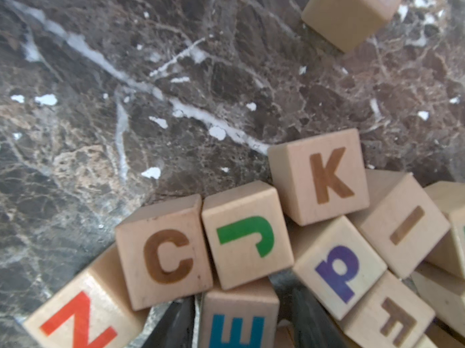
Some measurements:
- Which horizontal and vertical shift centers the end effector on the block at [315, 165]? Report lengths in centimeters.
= right 2.9, up 5.1
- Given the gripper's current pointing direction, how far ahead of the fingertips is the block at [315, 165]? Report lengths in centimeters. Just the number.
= 1.4
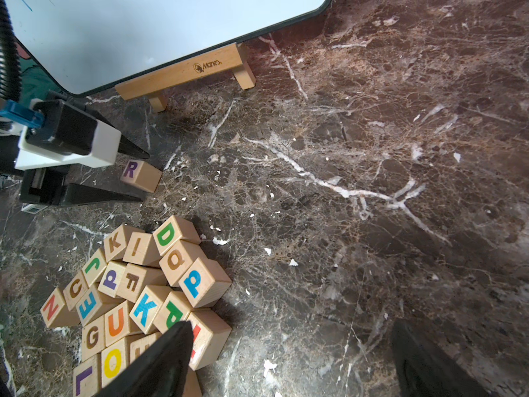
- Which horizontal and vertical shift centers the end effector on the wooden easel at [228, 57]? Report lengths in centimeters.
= left 7.0, up 11.4
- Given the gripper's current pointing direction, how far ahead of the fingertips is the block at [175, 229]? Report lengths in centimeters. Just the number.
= 12.6
